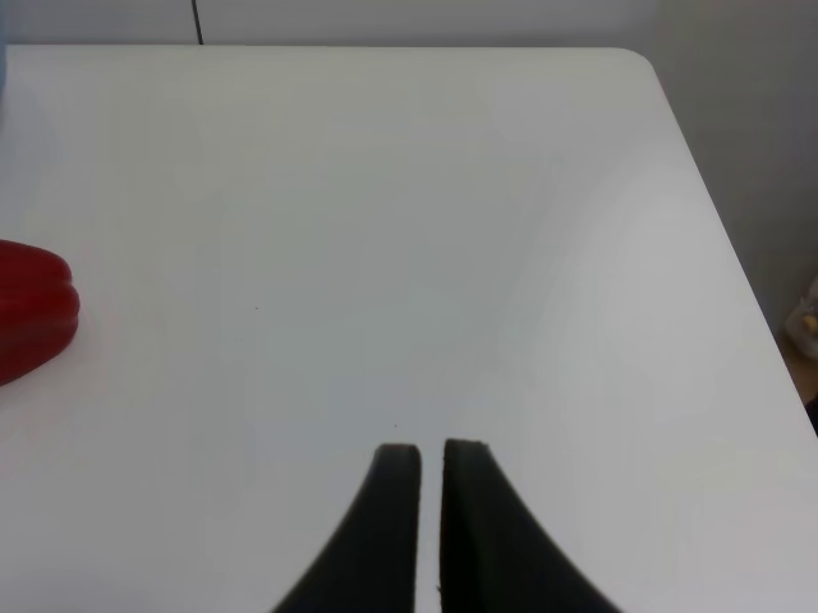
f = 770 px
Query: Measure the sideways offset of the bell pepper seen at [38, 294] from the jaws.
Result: Left by 208 mm.
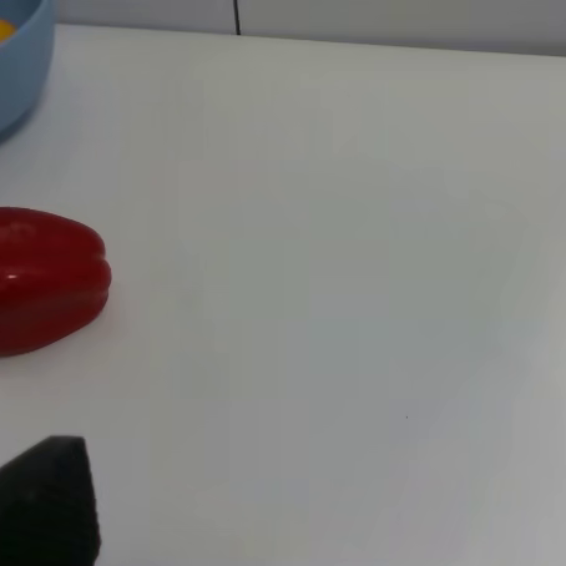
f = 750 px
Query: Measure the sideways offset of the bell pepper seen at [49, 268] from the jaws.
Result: Left by 193 mm.
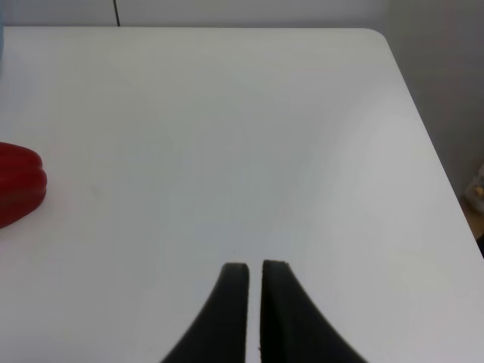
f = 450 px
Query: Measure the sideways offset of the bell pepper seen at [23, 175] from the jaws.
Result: Left by 208 mm.
